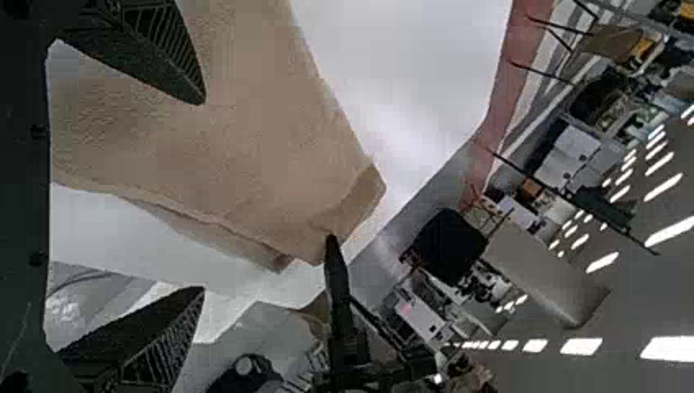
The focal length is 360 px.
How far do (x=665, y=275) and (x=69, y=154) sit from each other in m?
5.843

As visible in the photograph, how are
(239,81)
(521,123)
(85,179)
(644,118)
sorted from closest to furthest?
(85,179) → (239,81) → (521,123) → (644,118)

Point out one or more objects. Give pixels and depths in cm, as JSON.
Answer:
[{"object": "towel", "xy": [246, 156], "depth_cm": 31.7}]

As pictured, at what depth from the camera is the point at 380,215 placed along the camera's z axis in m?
0.717

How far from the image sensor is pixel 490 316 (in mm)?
7582

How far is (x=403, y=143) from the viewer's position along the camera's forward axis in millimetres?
569

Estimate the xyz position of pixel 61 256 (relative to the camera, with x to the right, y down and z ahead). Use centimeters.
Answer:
(-21.0, 4.5, 25.8)

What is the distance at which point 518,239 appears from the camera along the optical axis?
5997mm

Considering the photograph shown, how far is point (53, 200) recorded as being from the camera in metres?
0.229

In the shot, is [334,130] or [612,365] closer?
[334,130]

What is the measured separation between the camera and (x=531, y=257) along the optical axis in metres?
5.867

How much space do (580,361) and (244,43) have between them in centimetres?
570.4

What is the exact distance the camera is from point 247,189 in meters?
0.350

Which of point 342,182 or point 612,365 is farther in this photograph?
point 612,365

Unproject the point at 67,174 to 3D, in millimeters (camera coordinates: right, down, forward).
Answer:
(-173, -13, 217)

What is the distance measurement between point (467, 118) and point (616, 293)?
5769mm

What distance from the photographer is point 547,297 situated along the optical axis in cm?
561.2

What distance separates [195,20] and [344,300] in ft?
1.252
